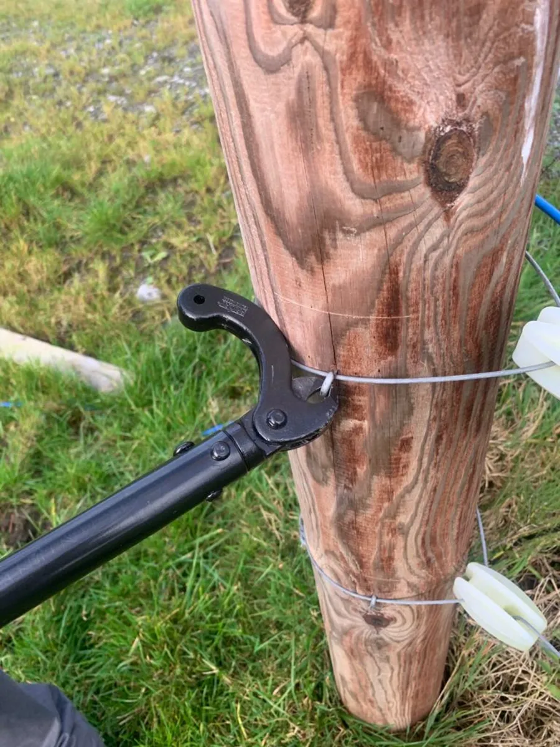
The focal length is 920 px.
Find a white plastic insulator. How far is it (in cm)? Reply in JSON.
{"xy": [499, 606], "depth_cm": 74.5}
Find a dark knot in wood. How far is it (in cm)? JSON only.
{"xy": [450, 161], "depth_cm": 50.1}
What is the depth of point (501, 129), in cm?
49.7
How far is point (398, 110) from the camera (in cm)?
48.3
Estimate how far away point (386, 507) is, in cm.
69.1
